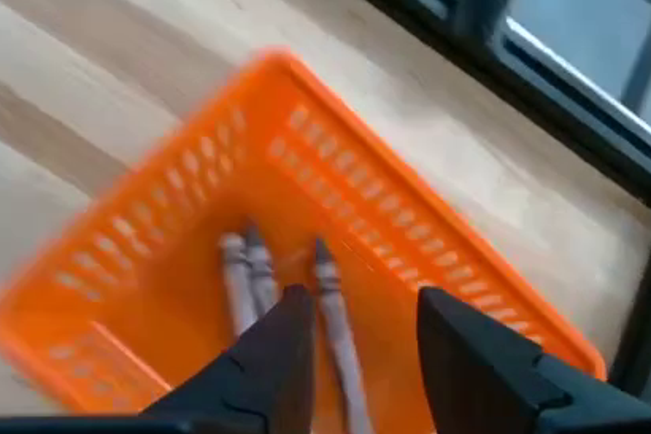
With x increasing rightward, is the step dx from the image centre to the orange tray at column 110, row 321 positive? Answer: No
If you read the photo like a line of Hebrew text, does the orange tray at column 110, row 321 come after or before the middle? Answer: After
